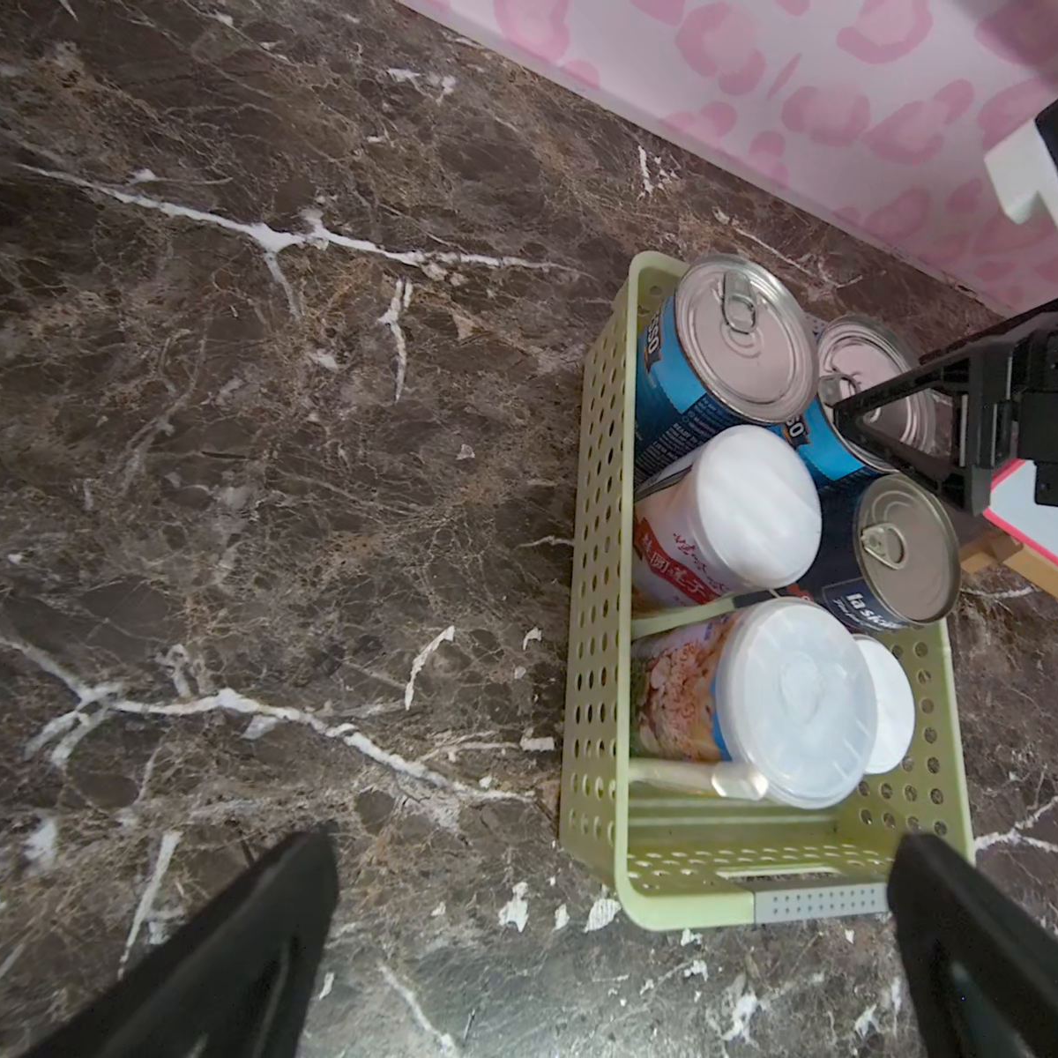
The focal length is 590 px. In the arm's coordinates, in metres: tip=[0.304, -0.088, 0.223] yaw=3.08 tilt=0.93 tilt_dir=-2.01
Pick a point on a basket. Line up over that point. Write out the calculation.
Basket: at (596, 549)
Where the gripper would land: (404, 807)
Error right in the image ~ 0.071 m
Error up in the image ~ 0.112 m
Image right, in the arm's axes = (cos(yaw), sin(yaw)) = (cos(3.08), sin(3.08)) = (-0.998, 0.062)
Image up, in the arm's axes = (-sin(yaw), cos(yaw)) = (-0.062, -0.998)
Move = error right * image right + error up * image up = 0.071 * (-0.998, 0.062) + 0.112 * (-0.062, -0.998) = (-0.078, -0.107) m
Target = tip + move = (0.304, -0.088) + (-0.078, -0.107) = (0.226, -0.195) m
Length of the move = sqrt((-0.078)**2 + (-0.107)**2) = 0.132 m
Lined up already (within 0.02 m)? 0.132 >= 0.02, so no
